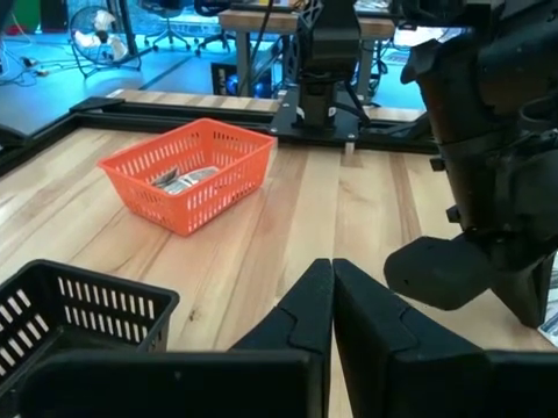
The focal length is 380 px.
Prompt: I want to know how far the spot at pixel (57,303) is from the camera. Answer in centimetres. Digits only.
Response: 27.6

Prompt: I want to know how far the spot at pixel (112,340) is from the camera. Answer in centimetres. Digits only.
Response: 27.5

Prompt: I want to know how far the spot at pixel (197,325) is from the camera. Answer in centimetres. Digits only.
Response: 29.1

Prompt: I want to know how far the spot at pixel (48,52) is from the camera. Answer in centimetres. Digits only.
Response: 390.6

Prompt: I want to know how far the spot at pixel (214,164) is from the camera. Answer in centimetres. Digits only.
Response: 49.9

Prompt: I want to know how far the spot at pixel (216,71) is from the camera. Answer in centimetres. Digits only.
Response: 248.3

